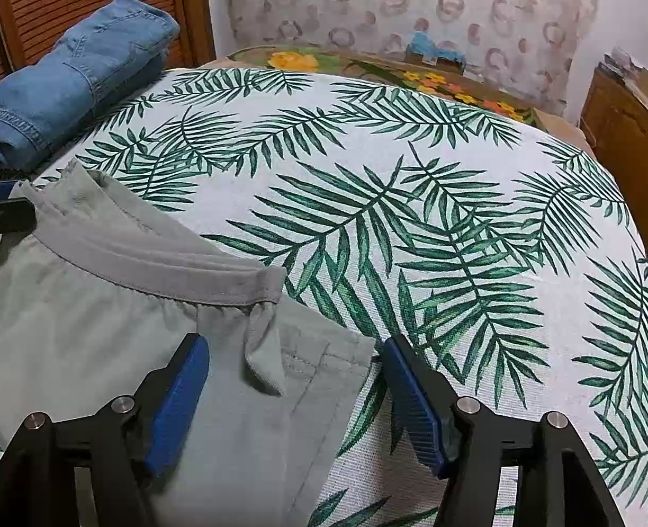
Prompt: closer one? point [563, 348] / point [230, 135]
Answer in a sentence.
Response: Point [563, 348] is closest.

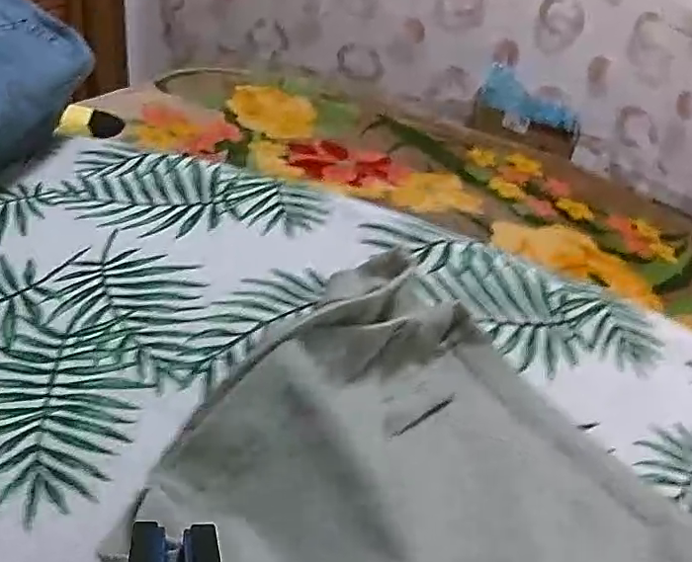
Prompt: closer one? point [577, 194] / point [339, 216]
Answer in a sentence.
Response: Point [339, 216] is closest.

